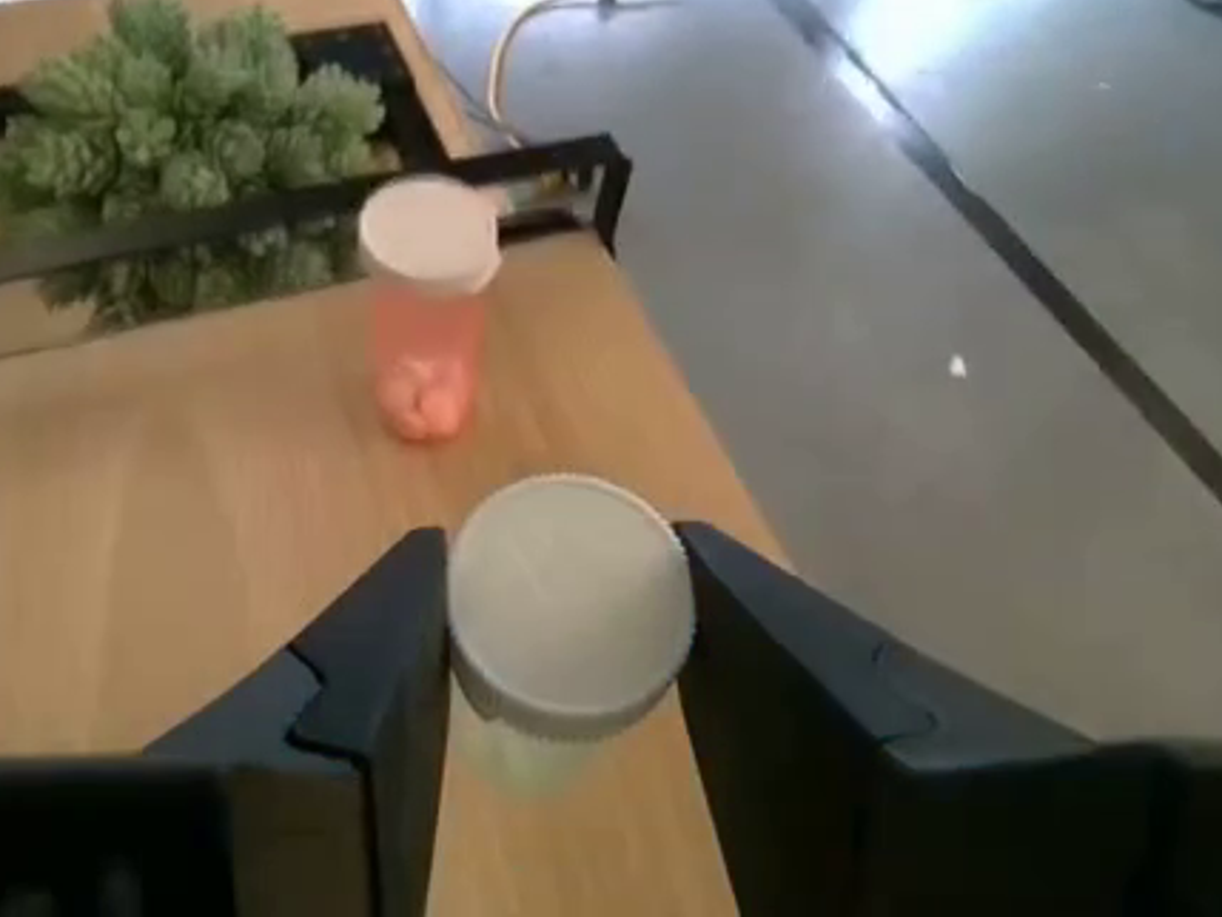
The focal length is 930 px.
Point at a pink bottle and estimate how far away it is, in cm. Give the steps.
Position in the image: (425, 217)
Opposite edges: (370, 314), (483, 303)
Size in pixels = √((483 − 370)² + (314 − 303)²) = 114 px
Physical size ≈ 2.4 cm
Depth = focal length × physical size / size in pixels = 930 × 2.4 / 114 = 19.6 cm
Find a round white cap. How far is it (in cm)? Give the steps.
Position in the image: (571, 602)
Opposite edges: (571, 477), (571, 739)
Size in pixels = 739 − 477 = 262 px
Physical size ≈ 2.7 cm
Depth = focal length × physical size / size in pixels = 930 × 2.7 / 262 = 9.6 cm
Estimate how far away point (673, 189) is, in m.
1.790
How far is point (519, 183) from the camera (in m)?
0.250
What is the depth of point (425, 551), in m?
0.097
